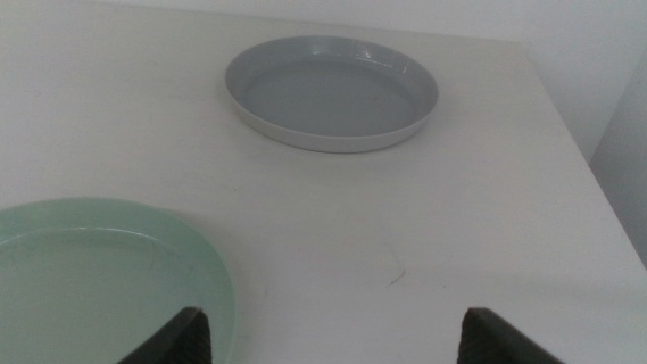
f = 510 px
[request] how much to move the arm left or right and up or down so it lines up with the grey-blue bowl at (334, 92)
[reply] 1.6 centimeters to the right and 0.7 centimeters up.
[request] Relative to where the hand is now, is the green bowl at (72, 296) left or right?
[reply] Left.
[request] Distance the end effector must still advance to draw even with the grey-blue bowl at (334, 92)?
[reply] 38.7 centimeters.
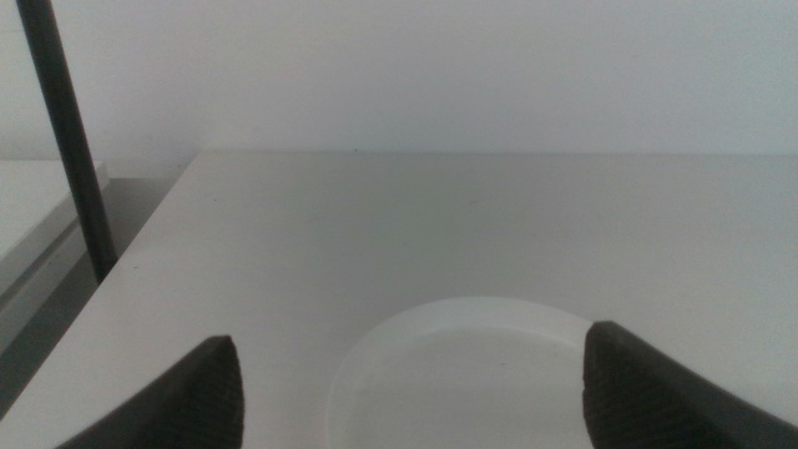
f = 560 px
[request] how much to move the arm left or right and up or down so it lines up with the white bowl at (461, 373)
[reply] 3.2 centimeters to the right and 13.3 centimeters down.
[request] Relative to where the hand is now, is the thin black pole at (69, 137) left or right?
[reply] Left.
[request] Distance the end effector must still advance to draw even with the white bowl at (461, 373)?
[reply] 17.5 centimeters.
